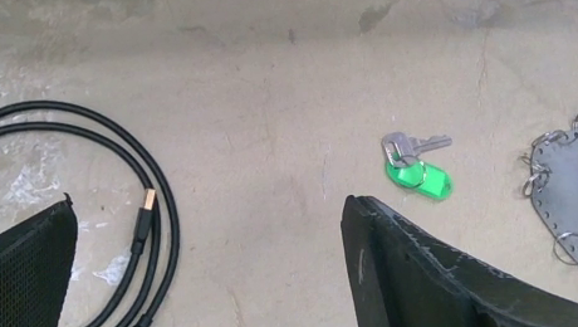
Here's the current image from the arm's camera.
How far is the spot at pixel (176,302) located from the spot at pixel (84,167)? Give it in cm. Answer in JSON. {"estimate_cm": 10.0}
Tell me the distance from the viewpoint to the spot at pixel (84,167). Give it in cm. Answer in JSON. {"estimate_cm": 32.9}
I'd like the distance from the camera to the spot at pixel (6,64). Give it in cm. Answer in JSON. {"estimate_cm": 32.6}
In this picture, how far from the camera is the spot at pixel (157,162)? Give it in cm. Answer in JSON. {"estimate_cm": 34.2}
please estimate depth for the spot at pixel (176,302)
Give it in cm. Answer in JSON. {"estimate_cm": 33.2}
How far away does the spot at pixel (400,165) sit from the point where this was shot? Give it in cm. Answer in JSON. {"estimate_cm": 37.9}
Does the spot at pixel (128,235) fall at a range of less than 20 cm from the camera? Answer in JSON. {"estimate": false}
